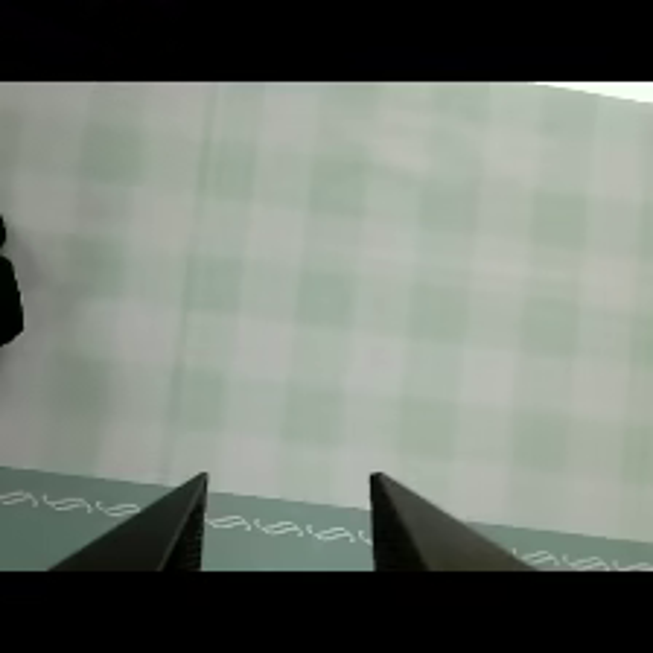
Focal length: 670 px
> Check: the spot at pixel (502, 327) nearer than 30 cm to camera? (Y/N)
N
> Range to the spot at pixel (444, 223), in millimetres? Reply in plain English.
The z-distance from the camera to the spot at pixel (444, 223) is 477 mm.
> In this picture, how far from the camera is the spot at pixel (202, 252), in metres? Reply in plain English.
The camera sees the spot at pixel (202, 252) at a depth of 0.466 m.
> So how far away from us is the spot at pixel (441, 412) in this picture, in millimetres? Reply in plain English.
From where the picture was taken, the spot at pixel (441, 412) is about 466 mm away.
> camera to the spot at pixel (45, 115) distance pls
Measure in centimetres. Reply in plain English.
Looking through the camera, the spot at pixel (45, 115) is about 46.3 cm away.
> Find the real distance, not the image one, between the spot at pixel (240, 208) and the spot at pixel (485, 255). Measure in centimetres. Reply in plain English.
In the real scene, the spot at pixel (240, 208) and the spot at pixel (485, 255) are separated by 17.7 cm, point to point.
